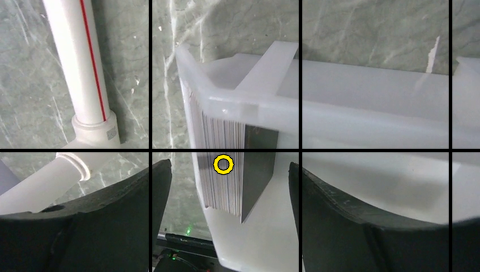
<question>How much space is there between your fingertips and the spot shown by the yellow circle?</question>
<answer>1.6 centimetres</answer>
